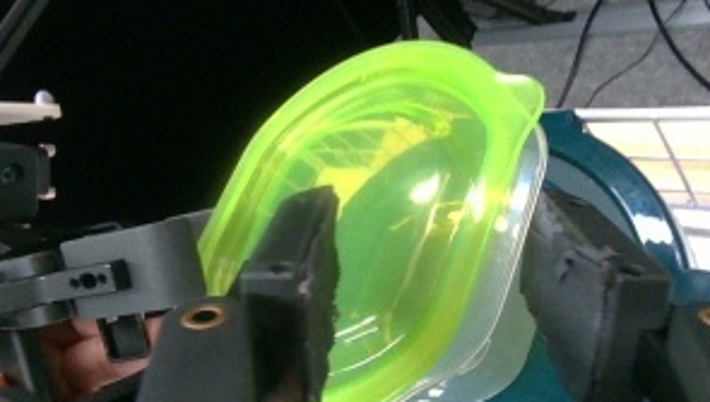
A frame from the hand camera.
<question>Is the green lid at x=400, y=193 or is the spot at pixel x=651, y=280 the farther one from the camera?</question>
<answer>green lid at x=400, y=193</answer>
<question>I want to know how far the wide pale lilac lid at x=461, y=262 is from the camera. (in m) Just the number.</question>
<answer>Not in view.</answer>
